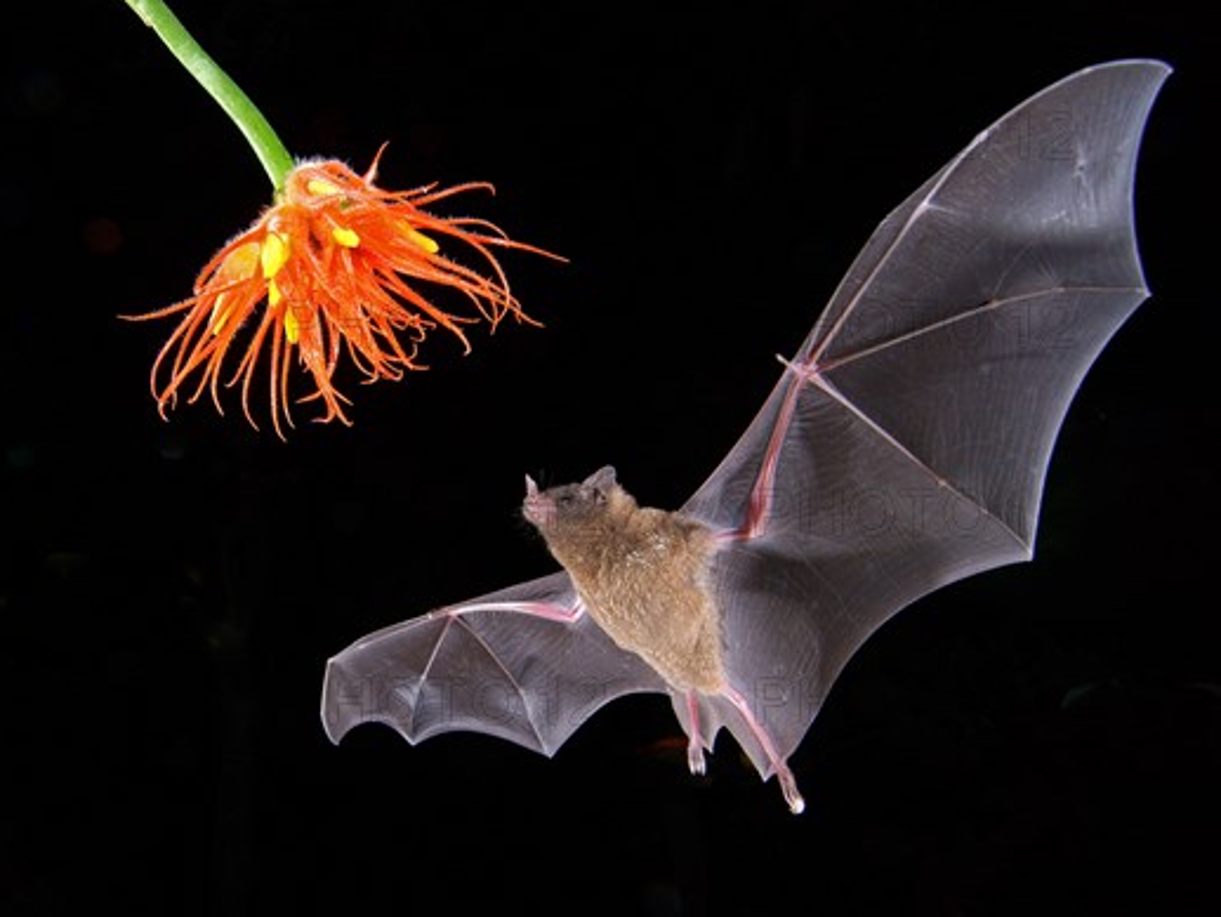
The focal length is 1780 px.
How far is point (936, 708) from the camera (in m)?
0.49
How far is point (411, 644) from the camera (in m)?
0.45
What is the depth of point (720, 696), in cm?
41.8
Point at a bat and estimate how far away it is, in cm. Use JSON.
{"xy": [816, 472], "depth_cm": 40.7}
